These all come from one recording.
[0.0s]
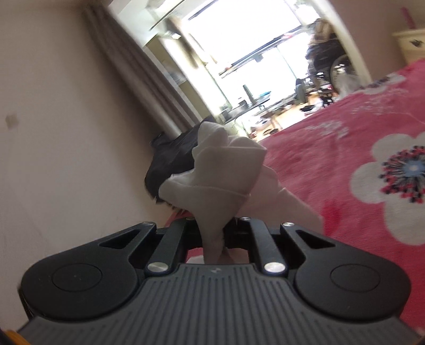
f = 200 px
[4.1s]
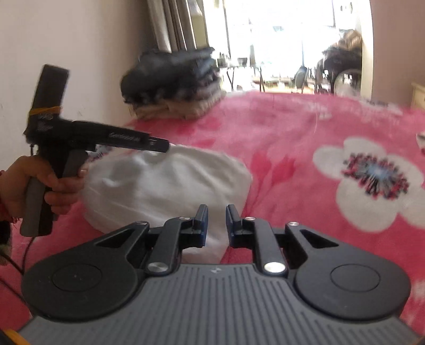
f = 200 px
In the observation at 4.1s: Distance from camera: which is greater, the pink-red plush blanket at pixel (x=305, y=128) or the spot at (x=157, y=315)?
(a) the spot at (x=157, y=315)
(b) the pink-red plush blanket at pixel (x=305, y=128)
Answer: (b) the pink-red plush blanket at pixel (x=305, y=128)
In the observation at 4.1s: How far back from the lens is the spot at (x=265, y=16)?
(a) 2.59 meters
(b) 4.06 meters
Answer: (a) 2.59 meters
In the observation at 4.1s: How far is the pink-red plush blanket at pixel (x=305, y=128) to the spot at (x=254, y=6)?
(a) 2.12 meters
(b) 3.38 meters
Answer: (b) 3.38 meters
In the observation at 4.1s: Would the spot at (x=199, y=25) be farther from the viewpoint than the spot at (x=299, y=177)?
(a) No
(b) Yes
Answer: (b) Yes
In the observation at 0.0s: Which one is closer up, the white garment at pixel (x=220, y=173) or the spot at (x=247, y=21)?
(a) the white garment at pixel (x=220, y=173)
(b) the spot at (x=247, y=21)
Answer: (a) the white garment at pixel (x=220, y=173)
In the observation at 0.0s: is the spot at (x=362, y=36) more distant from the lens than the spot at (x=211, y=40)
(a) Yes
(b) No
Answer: (b) No
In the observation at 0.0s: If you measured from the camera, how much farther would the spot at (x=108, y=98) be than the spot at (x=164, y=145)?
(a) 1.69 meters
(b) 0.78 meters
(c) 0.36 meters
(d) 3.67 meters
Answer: (b) 0.78 meters
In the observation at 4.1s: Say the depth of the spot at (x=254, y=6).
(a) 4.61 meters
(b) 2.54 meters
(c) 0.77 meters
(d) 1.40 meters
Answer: (b) 2.54 meters
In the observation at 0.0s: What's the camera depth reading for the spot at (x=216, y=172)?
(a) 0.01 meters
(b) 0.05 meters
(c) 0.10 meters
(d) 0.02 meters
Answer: (c) 0.10 meters
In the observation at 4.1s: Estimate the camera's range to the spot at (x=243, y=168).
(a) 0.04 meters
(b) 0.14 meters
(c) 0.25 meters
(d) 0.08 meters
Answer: (c) 0.25 meters
